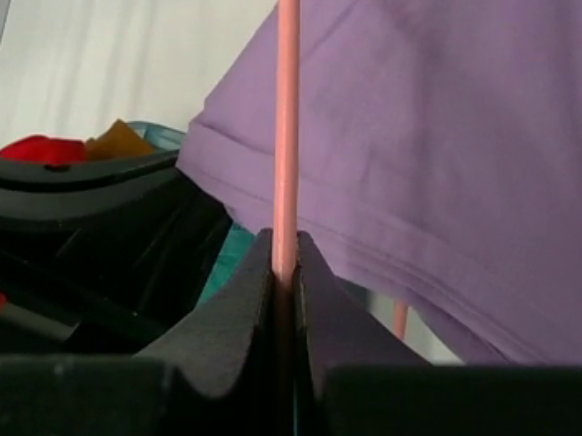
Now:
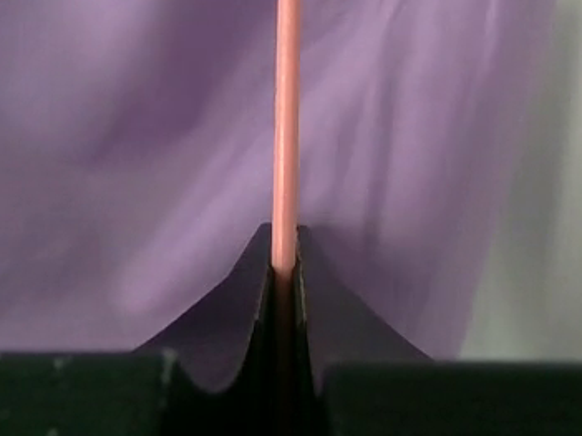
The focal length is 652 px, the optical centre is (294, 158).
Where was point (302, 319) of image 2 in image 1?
on the gripper
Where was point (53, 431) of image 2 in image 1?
on the gripper
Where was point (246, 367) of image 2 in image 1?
on the gripper
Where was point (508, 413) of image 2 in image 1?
on the gripper
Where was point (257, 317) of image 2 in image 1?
on the gripper
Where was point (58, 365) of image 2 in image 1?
on the gripper
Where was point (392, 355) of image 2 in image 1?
on the gripper
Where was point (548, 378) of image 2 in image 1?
on the gripper
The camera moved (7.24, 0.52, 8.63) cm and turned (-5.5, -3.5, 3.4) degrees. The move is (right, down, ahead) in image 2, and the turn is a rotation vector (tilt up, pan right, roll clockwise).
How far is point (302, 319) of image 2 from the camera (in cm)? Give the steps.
Match in image 1: it moves with the camera, so can't triangulate
Depth by eye: about 9.1 cm
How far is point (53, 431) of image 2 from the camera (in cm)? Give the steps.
Match in image 1: it moves with the camera, so can't triangulate
Depth by eye: about 3.2 cm
